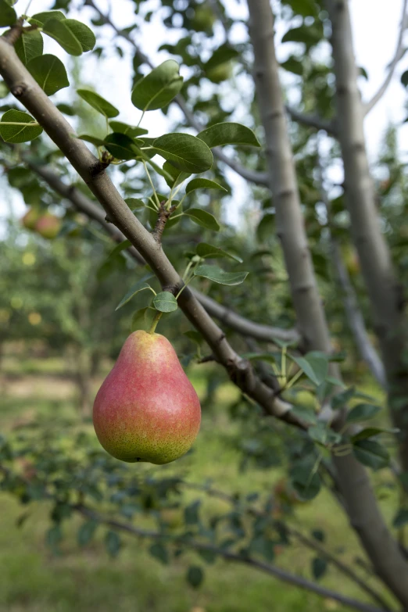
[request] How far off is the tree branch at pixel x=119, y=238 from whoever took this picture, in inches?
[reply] 31.4 in
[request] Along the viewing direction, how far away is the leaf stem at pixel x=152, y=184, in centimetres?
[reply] 50.0 cm
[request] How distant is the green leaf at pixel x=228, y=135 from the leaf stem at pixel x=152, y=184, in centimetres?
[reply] 7.0 cm
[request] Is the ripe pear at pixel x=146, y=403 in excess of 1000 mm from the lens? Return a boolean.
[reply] False
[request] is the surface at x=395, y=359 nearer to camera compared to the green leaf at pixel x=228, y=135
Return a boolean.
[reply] False
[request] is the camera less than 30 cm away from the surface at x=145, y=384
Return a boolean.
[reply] False
